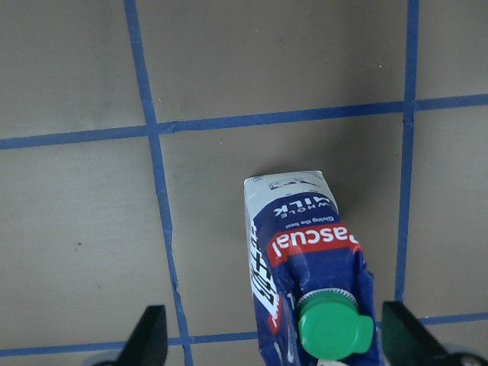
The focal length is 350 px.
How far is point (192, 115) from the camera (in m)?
0.326
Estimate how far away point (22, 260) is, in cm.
37.1
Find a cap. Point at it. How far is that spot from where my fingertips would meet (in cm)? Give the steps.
Where the fingertips would meet: pixel (272, 313), depth ≈ 16.0 cm
Cap: pixel (333, 327), depth ≈ 16.6 cm
Forward = object depth - fingertip depth = 16.6 - 16.0 = 0.6 cm
Right of the fingertips ≈ 2.9 cm
Down from the fingertips ≈ 0.9 cm
Straight-line distance = √(forward² + right² + down²) = √(0.6² + 2.9² + 0.9²) = 3.1 cm
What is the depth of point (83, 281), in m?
0.378
